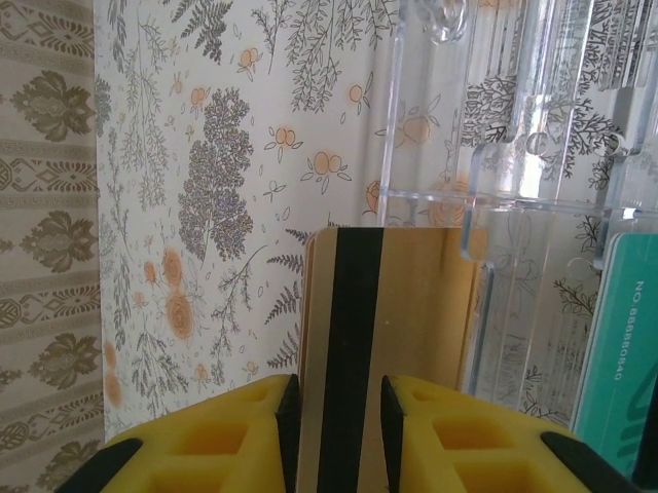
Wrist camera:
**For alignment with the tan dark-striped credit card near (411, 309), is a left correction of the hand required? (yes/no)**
No

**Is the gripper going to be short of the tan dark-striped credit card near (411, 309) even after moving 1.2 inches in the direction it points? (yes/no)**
No

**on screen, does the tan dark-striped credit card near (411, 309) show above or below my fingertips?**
Above

